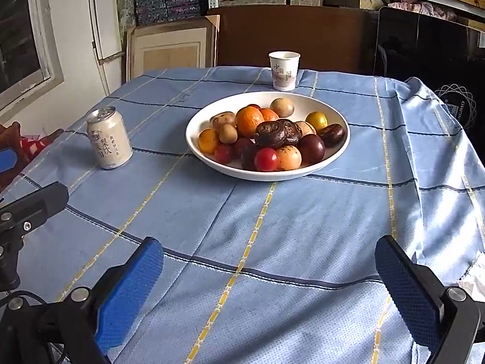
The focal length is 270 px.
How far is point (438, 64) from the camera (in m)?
1.077
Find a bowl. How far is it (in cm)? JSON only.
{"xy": [305, 104], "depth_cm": 49.6}
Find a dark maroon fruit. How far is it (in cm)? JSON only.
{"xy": [312, 149], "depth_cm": 35.7}
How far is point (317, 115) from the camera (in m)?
0.426
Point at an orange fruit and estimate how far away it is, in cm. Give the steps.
Pixel: (247, 118)
Opposite edges: (239, 133), (256, 108)
Span in the image = √((256 − 239)² + (133 − 108)²) = 30 px
Real span ≈ 4.3 cm
Distance = focal length × real span / span in the image = 270 × 4.3 / 30 = 38.7 cm
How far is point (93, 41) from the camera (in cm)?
122.6
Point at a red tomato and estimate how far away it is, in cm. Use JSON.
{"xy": [267, 160], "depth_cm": 31.3}
